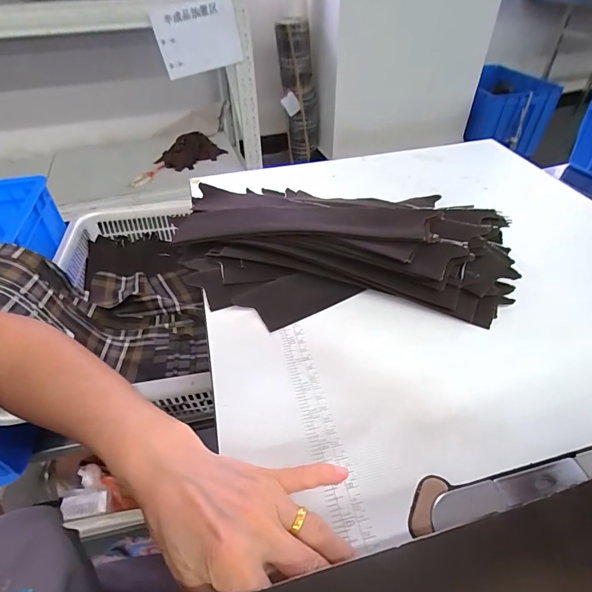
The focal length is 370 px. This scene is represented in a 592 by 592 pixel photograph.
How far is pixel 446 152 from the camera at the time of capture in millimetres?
638

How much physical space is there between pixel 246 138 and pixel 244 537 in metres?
1.80

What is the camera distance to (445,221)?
1.293ft

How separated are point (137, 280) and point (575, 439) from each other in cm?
68.6

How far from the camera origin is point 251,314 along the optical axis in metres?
0.37

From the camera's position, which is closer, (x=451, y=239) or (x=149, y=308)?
(x=451, y=239)

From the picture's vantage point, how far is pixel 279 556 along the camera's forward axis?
0.20 m

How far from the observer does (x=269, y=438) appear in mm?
278

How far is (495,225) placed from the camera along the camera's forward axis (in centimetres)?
39.3

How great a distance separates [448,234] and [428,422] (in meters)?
0.20

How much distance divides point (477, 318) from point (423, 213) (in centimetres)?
12.2

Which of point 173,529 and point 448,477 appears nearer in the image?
point 173,529

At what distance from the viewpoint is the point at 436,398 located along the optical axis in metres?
0.30

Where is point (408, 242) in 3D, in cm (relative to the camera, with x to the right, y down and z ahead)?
(11.3, -5.3, 37.2)

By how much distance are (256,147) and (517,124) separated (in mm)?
1702

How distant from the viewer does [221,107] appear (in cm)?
205.7

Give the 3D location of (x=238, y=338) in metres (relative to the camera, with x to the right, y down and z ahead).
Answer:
(-0.054, 0.040, 0.350)

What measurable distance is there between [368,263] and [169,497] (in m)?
0.26

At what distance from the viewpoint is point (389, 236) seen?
0.38 metres

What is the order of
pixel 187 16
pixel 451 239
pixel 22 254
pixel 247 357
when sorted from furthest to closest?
1. pixel 187 16
2. pixel 22 254
3. pixel 451 239
4. pixel 247 357

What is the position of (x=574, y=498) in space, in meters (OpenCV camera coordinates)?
(0.177, 0.129, 0.236)

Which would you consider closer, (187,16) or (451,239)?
(451,239)

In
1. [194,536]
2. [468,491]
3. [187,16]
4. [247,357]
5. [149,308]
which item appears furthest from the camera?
[187,16]
